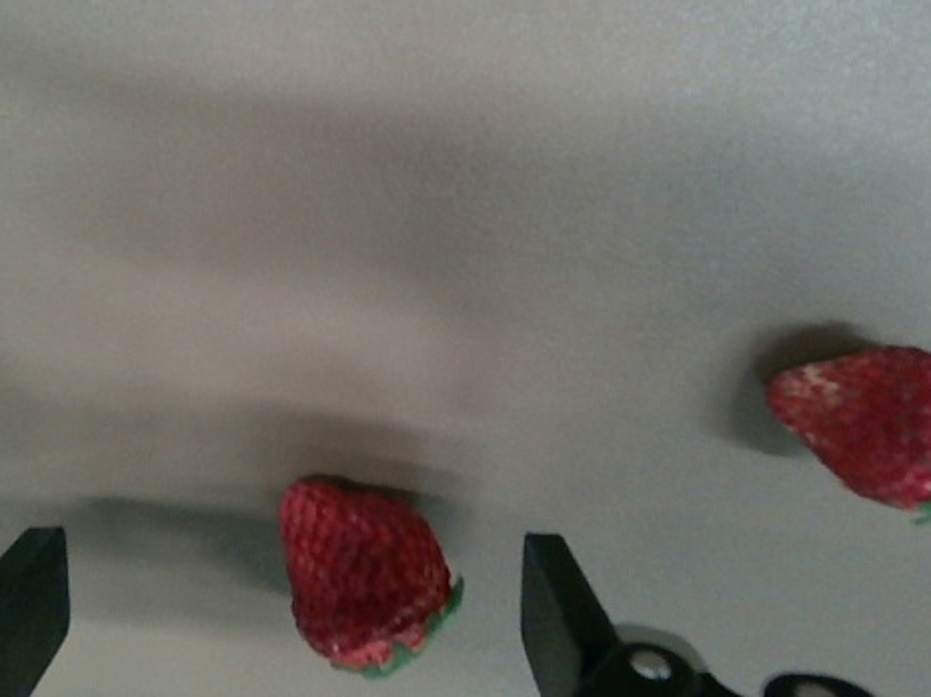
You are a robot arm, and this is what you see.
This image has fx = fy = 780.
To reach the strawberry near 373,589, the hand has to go right.
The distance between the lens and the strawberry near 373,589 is 5.6 inches.
